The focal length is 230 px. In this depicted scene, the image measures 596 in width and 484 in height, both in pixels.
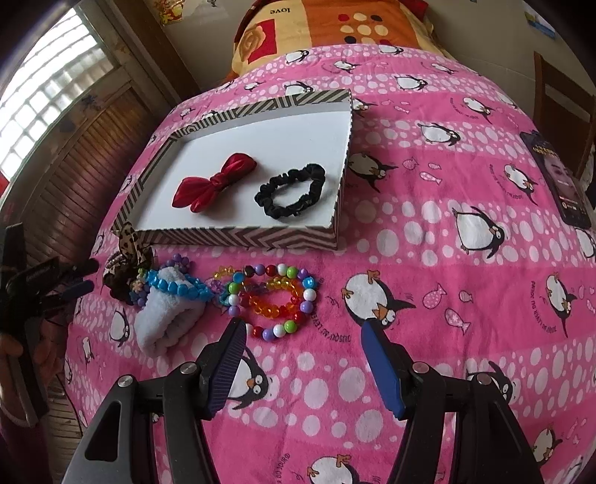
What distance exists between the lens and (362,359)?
145 millimetres

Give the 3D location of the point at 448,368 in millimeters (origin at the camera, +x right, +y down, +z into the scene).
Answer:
(102, 72, 123)

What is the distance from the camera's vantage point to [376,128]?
0.24 metres

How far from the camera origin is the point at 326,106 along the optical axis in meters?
0.27

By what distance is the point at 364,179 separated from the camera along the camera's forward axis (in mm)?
209

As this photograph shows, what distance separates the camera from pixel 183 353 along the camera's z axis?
0.604 feet

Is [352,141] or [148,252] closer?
[148,252]

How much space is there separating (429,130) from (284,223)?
21.7 centimetres

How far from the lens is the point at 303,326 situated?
167mm

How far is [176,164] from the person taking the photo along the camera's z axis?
33.4cm

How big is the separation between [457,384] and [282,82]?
1.583 feet

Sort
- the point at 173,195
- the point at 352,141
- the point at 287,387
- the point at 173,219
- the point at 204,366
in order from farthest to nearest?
the point at 173,195 > the point at 173,219 > the point at 352,141 > the point at 287,387 > the point at 204,366

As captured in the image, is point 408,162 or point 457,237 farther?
point 408,162

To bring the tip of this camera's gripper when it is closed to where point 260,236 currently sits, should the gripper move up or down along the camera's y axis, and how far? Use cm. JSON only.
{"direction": "up", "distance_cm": 5.9}

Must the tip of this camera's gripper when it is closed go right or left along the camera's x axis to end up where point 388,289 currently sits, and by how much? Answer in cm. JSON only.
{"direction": "right", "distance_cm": 6.4}

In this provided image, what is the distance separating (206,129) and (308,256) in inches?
12.76

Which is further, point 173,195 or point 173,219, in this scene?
point 173,195

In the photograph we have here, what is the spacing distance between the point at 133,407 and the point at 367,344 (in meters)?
0.10

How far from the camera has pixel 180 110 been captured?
1.463 ft

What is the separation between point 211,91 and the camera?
0.43 metres

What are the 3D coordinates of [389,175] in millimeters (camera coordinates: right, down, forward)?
(88, -88, 204)

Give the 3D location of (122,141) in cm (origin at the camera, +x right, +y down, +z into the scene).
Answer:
(-53.7, -37.1, 46.2)

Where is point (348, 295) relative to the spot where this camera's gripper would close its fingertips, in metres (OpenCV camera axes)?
(0.035, -0.013, 0.038)

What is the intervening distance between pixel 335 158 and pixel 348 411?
23.7cm

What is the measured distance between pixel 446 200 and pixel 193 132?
0.41 metres

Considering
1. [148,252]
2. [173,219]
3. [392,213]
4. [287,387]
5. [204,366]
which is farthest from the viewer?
[173,219]

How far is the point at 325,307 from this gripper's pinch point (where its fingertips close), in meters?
0.04
